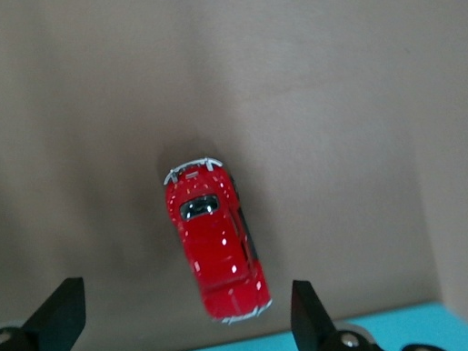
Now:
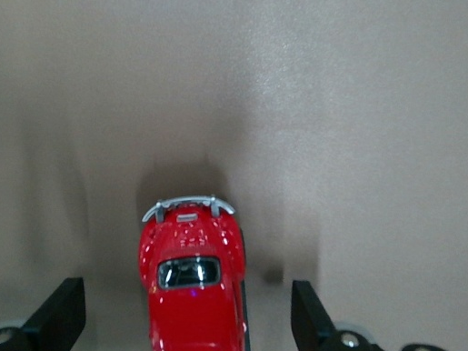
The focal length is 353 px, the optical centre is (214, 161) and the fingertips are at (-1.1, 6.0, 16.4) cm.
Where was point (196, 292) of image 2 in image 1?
[207, 217]
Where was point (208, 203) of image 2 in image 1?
[203, 162]
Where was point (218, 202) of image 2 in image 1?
[210, 160]
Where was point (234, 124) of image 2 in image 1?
[211, 106]
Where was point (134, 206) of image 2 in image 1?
[157, 177]
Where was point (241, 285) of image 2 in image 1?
[237, 209]
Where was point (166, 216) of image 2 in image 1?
[179, 177]
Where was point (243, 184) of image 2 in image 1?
[226, 145]
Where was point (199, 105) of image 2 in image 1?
[184, 99]
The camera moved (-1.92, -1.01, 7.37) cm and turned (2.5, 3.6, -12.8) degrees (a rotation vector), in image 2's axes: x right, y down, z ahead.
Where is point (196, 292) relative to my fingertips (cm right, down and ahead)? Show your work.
Match in image 1: (207, 217)
Lens distortion: small
Corrected for the turn = (207, 217) rotated by (-2.5, -3.6, 12.8) degrees = (171, 228)
Parallax in y = 228 - 292 = -64 px
Pixels from centre = 228 - 161 = 67 px
Depth = (focal length * move down - pixels from centre * move ahead) / parallax = (353 * (-1.01) - 67 * 7.37) / (-64) = (-356.53 - 493.79) / (-64) = -850.32 / (-64) = 13.3 cm
Right of the camera = (x - centre x) * depth / focal length = (196 - 214) * 13.3 / 353 = -0.7 cm
Down from the camera = (y - centre y) * depth / focal length = (292 - 161) * 13.3 / 353 = 4.9 cm
From the fingertips = (right, down, depth) - fingertips = (-0.7, 4.9, 13.3) - (-1.1, 6.0, 16.4) = (0.4, -1.1, -3.1) cm
Between the fingers? maybe
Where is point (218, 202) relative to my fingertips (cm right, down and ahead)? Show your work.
Match in image 1: (210, 160)
Lens distortion: small
Corrected for the turn = (210, 160) rotated by (-2.5, -3.6, 12.8) degrees = (187, 172)
Parallax in x = 187 - 218 = -31 px
Pixels from centre = 187 - 214 = -27 px
Depth = (focal length * move right - pixels from centre * move ahead) / parallax = (353 * (-1.92) - (-27) * 7.37) / (-31) = (-677.76 - (-198.99)) / (-31) = -478.77 / (-31) = 15.4 cm
Right of the camera = (x - centre x) * depth / focal length = (218 - 214) * 15.4 / 353 = 0.2 cm
Down from the camera = (y - centre y) * depth / focal length = (202 - 161) * 15.4 / 353 = 1.8 cm
From the fingertips = (right, down, depth) - fingertips = (0.2, 1.8, 15.4) - (-1.1, 6.0, 16.4) = (1.3, -4.2, -1.0) cm
Between the fingers? no
